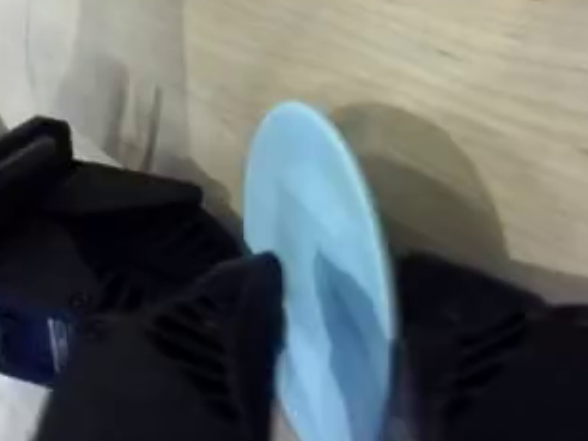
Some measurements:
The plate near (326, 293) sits 0.22 m from the camera.
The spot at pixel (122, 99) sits 0.34 m from the camera.
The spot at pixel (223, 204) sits 0.29 m from the camera.
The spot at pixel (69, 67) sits 0.38 m from the camera.
